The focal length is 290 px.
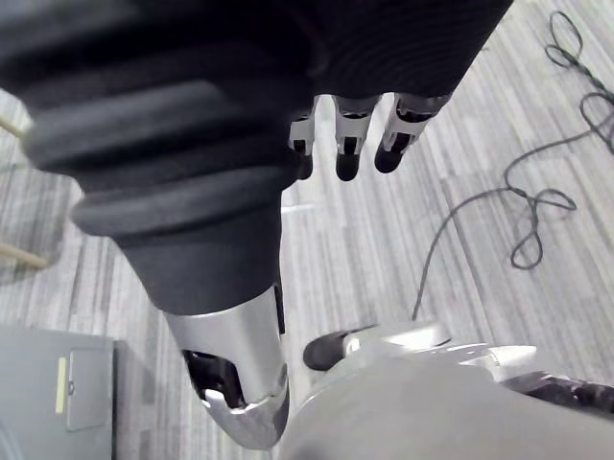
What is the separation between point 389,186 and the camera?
2.425ft

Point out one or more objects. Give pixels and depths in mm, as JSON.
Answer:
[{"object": "floor", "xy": [432, 220], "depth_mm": 693}]

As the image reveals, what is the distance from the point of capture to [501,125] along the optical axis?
74.8cm

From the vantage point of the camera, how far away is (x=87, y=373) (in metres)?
0.55

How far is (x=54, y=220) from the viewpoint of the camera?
80.3 centimetres

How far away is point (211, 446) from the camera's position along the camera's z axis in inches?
22.22

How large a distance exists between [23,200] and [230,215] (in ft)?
3.73

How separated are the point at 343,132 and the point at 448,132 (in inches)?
29.72

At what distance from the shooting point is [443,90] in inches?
3.46

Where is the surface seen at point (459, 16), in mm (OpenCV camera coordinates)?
(34, -48, 61)

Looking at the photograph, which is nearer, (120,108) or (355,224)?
(120,108)

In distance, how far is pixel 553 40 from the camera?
806 millimetres

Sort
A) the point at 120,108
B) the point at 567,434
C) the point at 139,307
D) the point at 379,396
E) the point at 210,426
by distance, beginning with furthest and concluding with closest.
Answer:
1. the point at 139,307
2. the point at 210,426
3. the point at 379,396
4. the point at 567,434
5. the point at 120,108

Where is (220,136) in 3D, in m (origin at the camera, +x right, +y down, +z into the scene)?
(-0.013, -0.017, 0.048)

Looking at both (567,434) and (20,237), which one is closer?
(567,434)

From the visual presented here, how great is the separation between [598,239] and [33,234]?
1.40 meters

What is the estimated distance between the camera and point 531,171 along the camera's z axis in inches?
27.46

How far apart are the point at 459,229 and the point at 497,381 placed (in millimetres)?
588
